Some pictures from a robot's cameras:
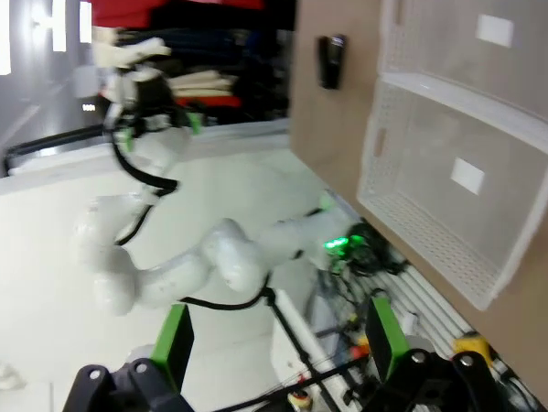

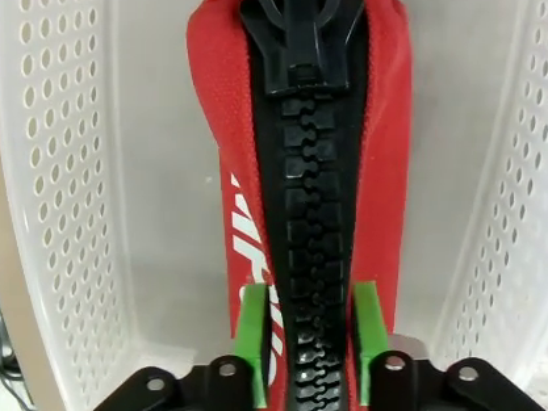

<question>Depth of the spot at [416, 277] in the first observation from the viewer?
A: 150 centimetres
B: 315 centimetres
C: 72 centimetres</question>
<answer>C</answer>
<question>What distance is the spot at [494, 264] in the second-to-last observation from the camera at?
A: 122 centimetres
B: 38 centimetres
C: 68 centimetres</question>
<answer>B</answer>
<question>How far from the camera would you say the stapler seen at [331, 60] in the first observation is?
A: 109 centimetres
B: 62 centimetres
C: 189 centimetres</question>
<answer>B</answer>
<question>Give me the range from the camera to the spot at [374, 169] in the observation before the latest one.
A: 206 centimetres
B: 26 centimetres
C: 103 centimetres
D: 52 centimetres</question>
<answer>D</answer>
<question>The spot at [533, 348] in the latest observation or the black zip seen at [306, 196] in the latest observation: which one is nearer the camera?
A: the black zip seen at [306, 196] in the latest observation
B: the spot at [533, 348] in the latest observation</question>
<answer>A</answer>
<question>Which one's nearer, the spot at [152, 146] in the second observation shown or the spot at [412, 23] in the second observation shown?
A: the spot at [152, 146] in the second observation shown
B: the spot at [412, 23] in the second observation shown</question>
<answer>B</answer>
